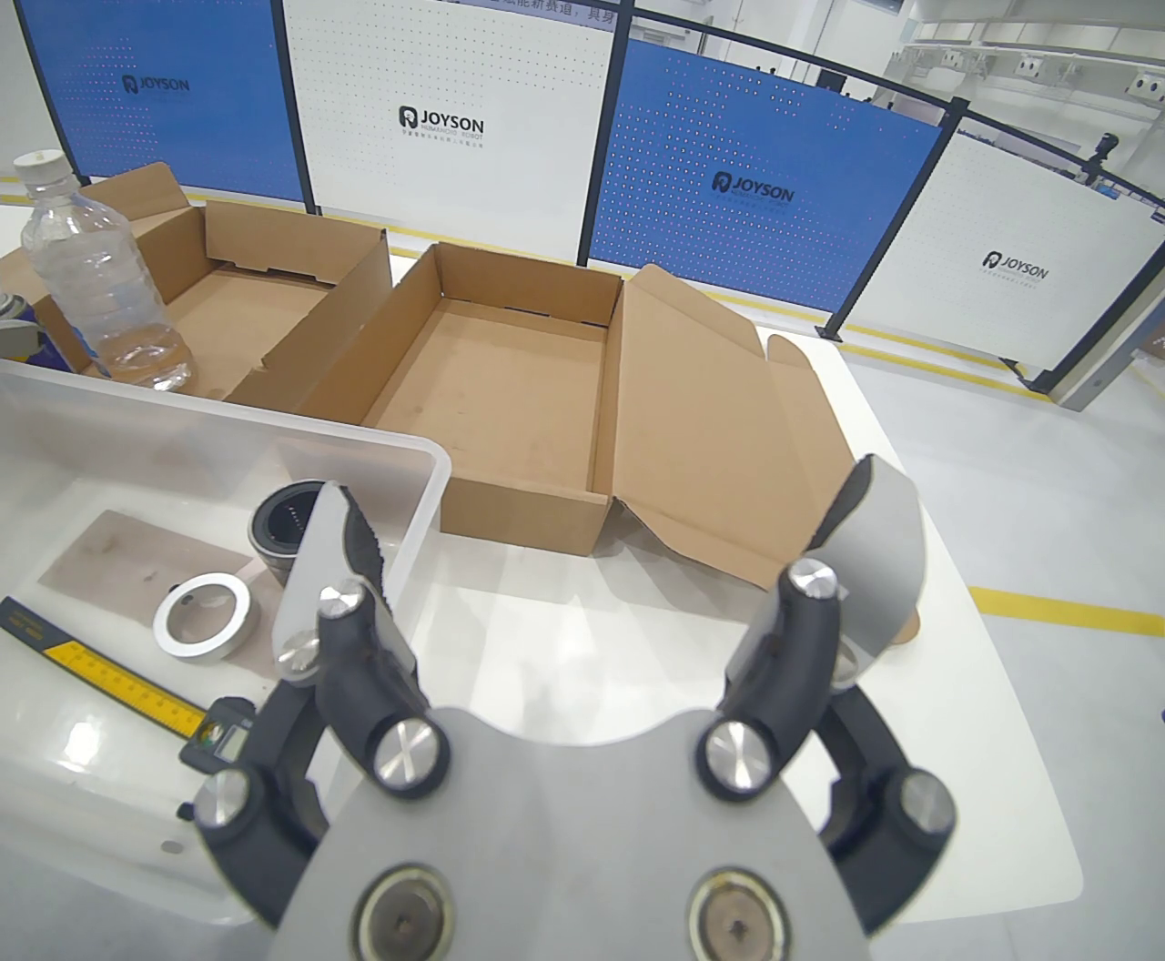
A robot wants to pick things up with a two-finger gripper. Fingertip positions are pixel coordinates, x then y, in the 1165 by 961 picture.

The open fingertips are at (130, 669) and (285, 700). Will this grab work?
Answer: No

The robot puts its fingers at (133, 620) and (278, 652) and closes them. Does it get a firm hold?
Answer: Yes

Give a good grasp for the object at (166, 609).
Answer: [[157, 674], [264, 576]]

